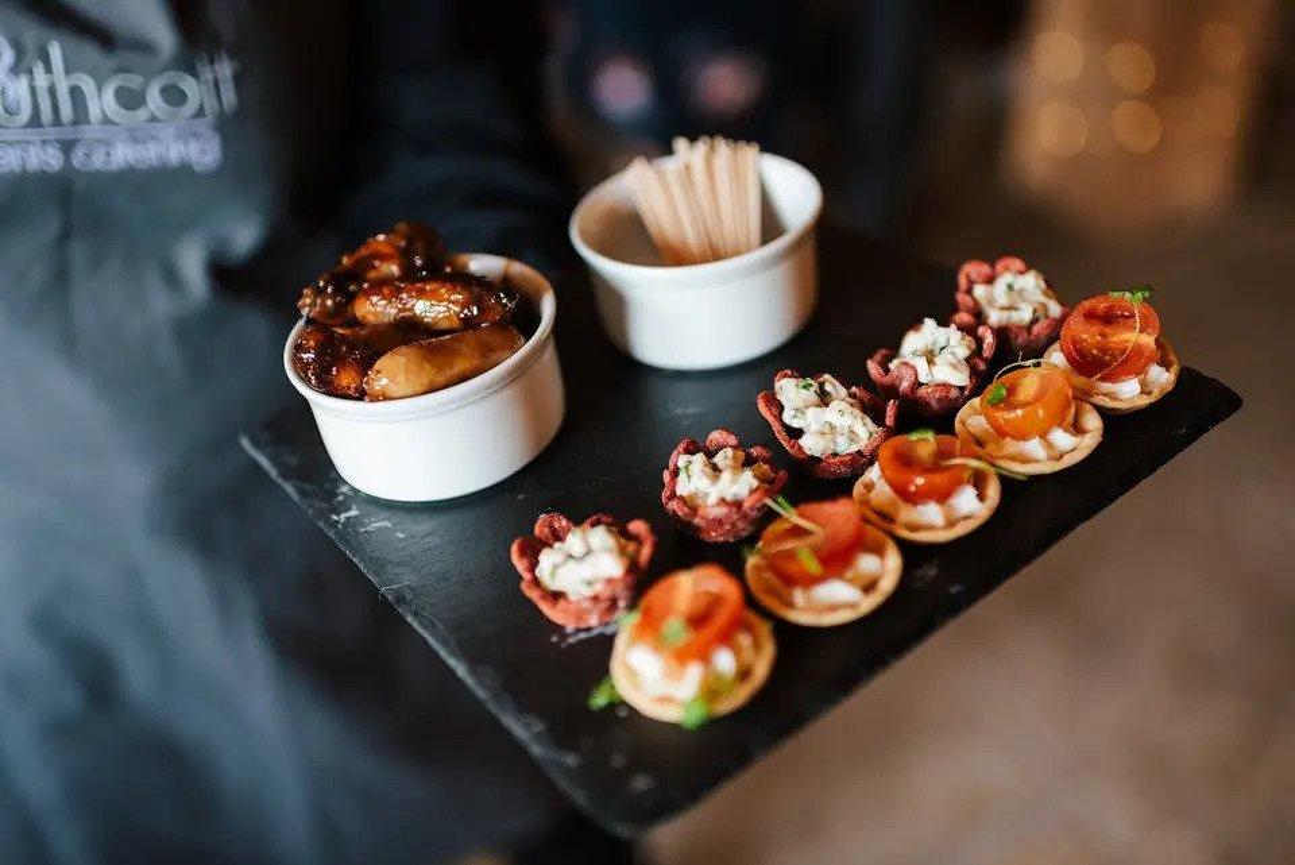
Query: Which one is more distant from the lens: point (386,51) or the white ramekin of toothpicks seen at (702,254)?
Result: point (386,51)
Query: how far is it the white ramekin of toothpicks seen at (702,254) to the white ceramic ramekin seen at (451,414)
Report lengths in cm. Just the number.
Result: 12.4
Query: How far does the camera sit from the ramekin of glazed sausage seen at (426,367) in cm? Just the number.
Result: 52.6
